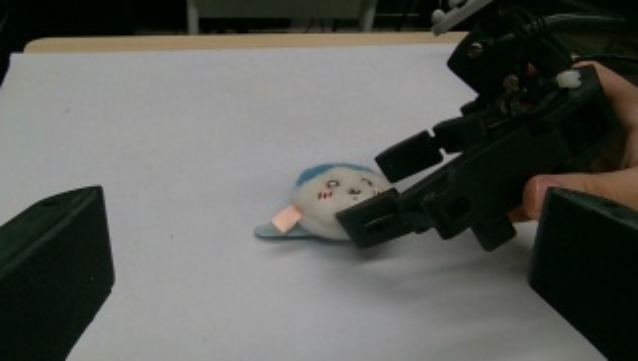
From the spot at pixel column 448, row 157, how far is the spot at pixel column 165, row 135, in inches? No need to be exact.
I'd say 9 in.
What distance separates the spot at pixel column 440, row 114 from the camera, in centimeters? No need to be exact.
Somewhere near 43 cm.
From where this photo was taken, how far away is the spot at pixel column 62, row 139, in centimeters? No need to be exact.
The depth is 31 cm.
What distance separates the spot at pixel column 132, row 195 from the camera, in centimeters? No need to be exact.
That's 27 cm.
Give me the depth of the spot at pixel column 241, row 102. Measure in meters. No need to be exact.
Around 0.39 m.
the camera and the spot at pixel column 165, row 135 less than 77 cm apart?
yes
